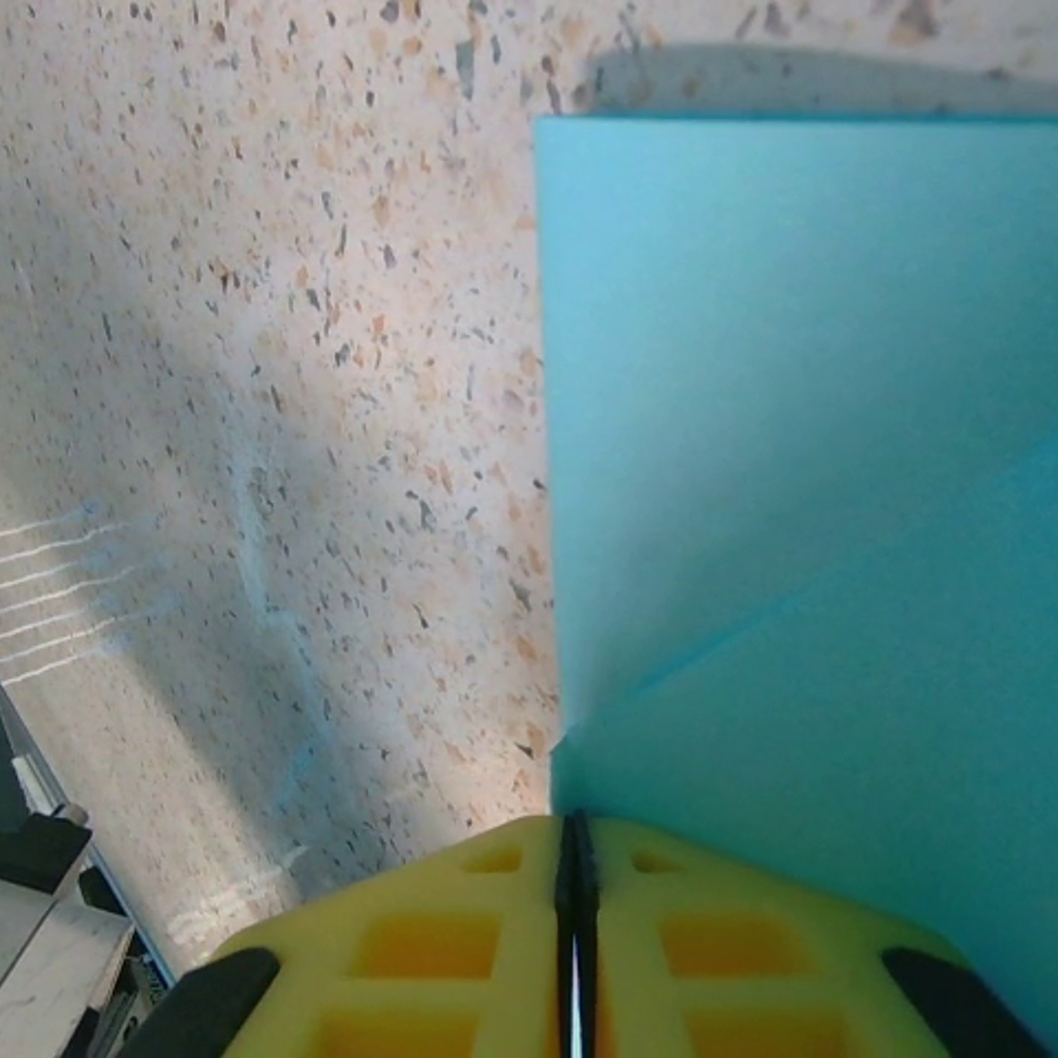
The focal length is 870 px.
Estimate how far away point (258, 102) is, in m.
0.101
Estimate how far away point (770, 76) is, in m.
0.054
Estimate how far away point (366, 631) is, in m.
0.122
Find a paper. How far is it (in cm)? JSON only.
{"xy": [907, 391], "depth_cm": 5.2}
